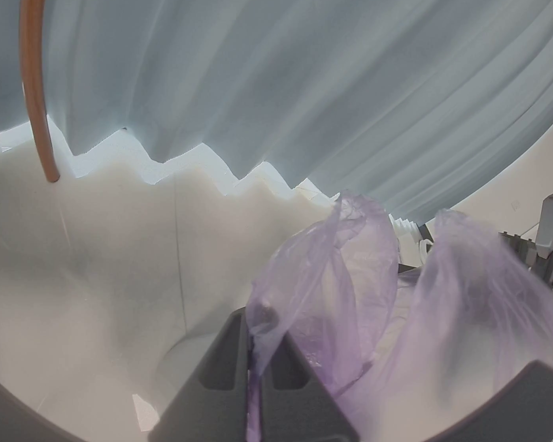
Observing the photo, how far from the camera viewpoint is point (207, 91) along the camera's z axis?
295 millimetres

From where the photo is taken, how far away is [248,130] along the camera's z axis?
1.427 feet

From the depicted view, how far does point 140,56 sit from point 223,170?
0.351 metres

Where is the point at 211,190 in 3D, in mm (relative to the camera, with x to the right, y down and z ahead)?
(-163, -75, 492)

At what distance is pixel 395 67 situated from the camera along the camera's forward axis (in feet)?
1.239

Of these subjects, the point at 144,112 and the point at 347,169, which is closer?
the point at 144,112

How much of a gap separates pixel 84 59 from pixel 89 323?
0.382m

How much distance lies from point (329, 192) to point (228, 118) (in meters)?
0.489

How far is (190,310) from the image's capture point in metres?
0.331

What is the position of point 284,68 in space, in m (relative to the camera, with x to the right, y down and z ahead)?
(0.023, -0.294, 0.335)

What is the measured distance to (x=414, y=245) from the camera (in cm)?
147.7

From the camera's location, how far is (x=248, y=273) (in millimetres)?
451

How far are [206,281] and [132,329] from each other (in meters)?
0.163

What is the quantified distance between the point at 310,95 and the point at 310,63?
0.060m

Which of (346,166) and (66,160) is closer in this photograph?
(66,160)

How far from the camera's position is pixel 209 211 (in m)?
0.460

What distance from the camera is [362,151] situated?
64.3 centimetres

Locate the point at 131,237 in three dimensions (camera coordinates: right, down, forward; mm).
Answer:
(-261, 35, 315)

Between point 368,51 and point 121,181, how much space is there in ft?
1.758

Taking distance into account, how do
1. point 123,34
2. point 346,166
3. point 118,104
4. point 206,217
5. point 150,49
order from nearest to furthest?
point 123,34, point 150,49, point 118,104, point 206,217, point 346,166

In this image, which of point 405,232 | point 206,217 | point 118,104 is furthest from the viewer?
point 405,232

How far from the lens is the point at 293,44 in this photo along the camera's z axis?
30.2cm

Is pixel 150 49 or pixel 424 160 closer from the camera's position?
pixel 150 49
